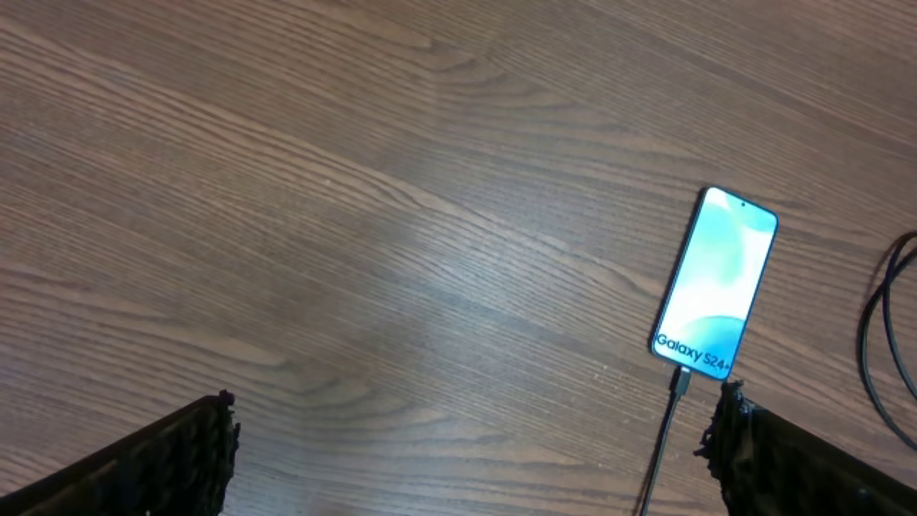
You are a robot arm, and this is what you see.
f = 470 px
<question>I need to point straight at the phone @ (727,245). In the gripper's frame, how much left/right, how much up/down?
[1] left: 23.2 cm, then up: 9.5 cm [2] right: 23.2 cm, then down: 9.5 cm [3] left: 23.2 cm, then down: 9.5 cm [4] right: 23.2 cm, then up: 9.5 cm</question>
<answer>2</answer>
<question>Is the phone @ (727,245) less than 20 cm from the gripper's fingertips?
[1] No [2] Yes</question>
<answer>1</answer>
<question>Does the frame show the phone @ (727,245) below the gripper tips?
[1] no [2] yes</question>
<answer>1</answer>
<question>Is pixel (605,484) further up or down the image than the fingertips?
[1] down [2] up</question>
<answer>1</answer>
